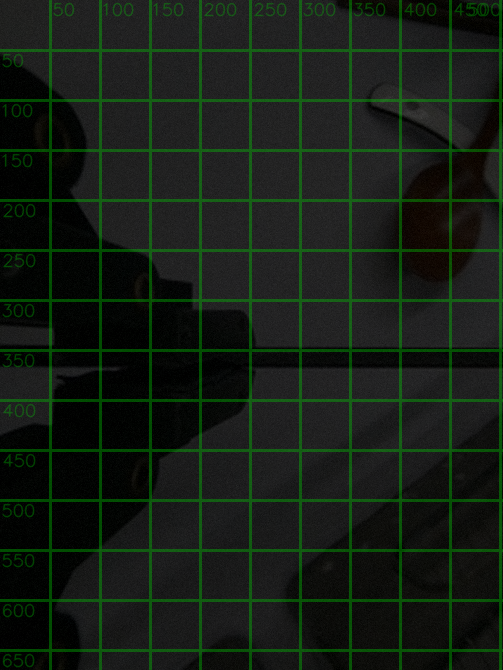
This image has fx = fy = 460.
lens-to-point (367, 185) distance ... 21.3 centimetres.
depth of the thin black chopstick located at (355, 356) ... 8.8 centimetres.
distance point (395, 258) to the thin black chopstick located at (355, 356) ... 13.9 centimetres.
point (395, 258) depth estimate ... 21.2 centimetres.
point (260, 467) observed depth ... 18.4 centimetres.
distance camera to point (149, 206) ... 18.5 centimetres.
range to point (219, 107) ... 19.8 centimetres.
